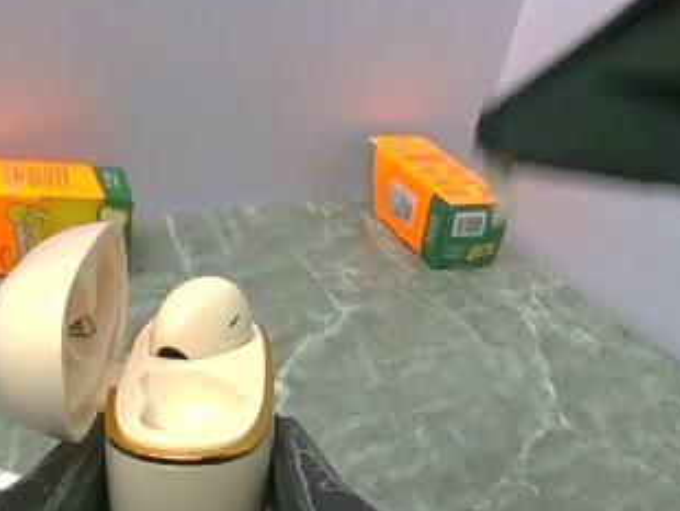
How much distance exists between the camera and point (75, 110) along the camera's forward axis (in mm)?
720

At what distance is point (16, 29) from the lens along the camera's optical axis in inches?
25.94

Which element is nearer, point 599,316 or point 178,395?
point 178,395

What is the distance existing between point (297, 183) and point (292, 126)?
66 mm

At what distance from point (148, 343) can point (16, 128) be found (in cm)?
62.4

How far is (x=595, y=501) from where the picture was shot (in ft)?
1.914

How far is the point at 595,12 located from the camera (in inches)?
34.19

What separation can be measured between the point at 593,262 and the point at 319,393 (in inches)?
15.61

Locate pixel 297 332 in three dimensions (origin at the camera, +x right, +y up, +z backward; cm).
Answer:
(-3.5, -6.2, -68.9)

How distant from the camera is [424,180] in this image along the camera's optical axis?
84.1 cm

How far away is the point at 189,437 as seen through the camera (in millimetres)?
109

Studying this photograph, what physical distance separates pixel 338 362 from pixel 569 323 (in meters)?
0.246

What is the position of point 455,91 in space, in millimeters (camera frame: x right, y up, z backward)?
(119, 173, -953)

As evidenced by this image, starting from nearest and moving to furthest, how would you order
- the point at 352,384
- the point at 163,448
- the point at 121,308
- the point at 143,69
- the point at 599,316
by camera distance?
the point at 163,448 < the point at 121,308 < the point at 352,384 < the point at 143,69 < the point at 599,316

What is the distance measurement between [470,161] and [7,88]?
21.12 inches

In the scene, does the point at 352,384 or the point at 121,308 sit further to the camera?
the point at 352,384

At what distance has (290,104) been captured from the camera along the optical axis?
33.32 inches

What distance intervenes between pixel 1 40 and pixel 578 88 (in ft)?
1.781

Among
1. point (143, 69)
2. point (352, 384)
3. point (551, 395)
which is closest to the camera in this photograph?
point (352, 384)

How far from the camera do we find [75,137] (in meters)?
0.732

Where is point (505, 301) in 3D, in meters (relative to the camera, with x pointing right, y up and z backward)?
(0.150, -0.044, -0.811)

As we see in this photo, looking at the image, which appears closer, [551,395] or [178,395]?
[178,395]

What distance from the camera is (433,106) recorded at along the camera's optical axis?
0.948 m
